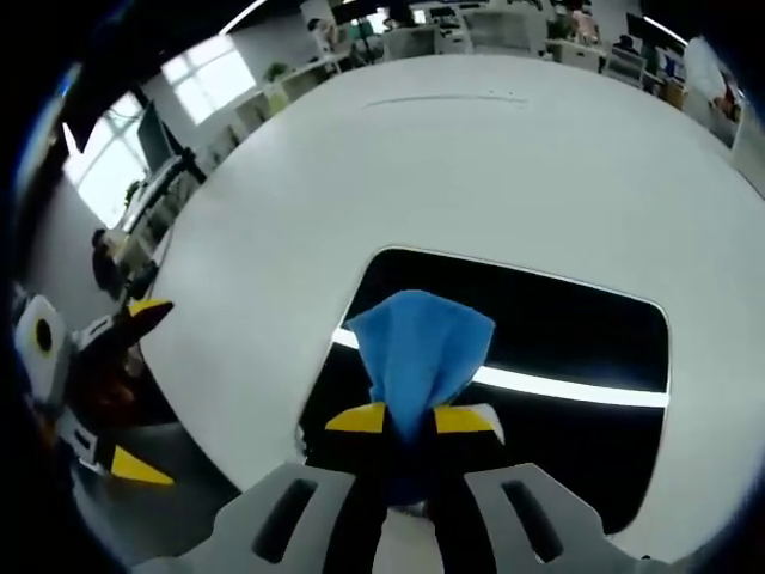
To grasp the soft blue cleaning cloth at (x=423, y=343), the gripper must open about 2.2 in.
